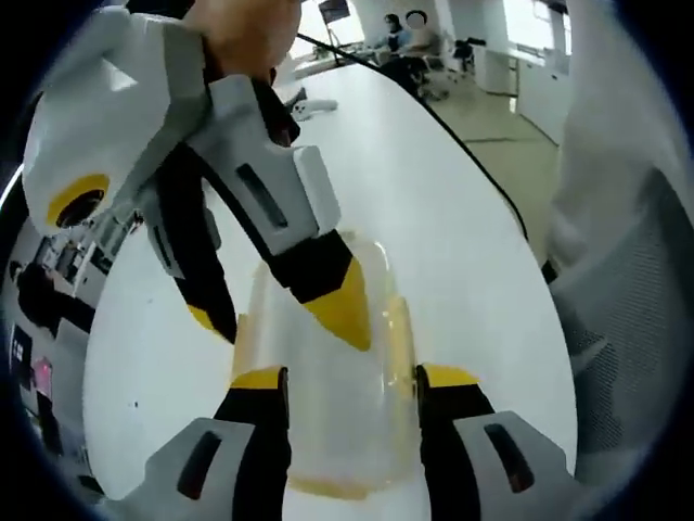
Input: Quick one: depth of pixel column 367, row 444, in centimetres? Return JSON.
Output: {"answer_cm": 14.7}
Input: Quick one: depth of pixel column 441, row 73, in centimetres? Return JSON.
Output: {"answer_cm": 260.8}
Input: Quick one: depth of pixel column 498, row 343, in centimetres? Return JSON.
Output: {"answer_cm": 16.5}
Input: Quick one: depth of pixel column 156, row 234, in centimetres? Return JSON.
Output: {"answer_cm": 9.1}
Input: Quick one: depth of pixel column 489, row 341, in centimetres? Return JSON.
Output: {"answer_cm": 16.8}
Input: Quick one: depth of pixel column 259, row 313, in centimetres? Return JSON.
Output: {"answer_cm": 24.4}
